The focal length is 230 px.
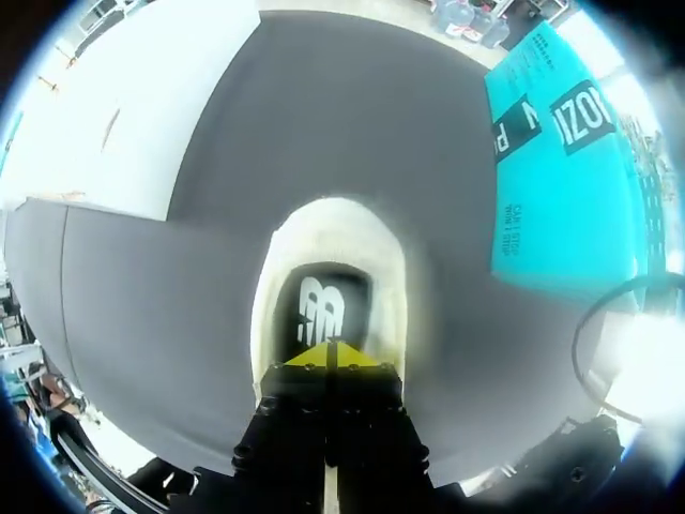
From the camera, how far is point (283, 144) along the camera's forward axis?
174mm

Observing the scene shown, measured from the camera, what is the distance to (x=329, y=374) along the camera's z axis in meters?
0.085

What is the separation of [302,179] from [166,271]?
0.497 feet

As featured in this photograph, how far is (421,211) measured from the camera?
185mm

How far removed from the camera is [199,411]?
0.170 meters

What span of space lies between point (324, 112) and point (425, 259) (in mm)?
161

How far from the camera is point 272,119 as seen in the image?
17.2 cm

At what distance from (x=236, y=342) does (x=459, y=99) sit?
1.150ft

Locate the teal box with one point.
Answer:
[557,161]

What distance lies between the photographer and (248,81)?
168 millimetres

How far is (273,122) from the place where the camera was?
0.566ft

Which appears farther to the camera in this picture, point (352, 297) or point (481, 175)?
point (481, 175)

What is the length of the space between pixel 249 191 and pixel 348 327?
13.2 centimetres

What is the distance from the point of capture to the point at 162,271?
16.7 cm

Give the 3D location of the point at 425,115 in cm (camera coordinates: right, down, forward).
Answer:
(9.2, -14.6, 18.4)

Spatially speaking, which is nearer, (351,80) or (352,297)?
(352,297)

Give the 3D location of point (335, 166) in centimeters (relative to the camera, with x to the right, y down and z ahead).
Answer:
(0.0, -7.7, 17.8)
